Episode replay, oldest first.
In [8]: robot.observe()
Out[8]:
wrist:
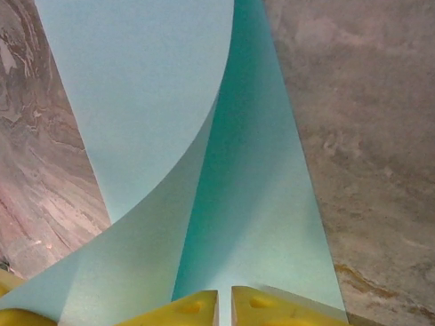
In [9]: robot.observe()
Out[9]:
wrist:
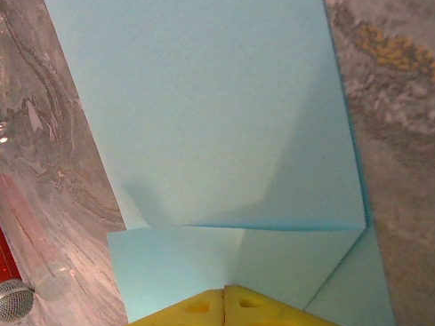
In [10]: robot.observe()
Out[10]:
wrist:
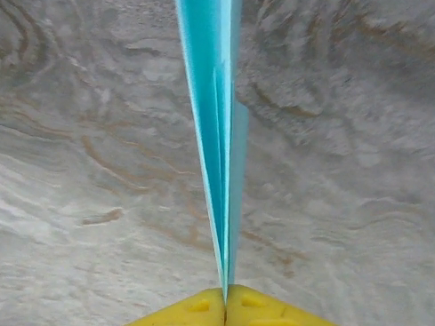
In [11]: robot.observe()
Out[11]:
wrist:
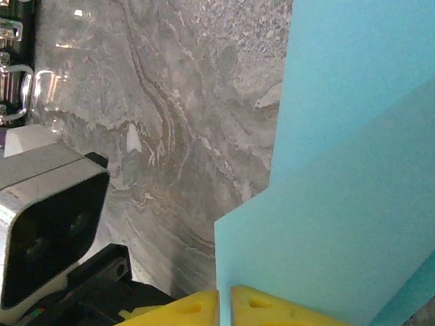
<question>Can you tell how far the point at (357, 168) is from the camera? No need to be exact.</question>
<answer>About 79 mm.</answer>
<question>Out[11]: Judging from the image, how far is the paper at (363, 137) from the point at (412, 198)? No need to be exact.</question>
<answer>About 17 mm.</answer>
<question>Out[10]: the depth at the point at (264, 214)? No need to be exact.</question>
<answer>About 185 mm.</answer>
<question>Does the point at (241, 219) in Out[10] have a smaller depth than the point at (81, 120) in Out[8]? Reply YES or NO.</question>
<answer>NO.</answer>
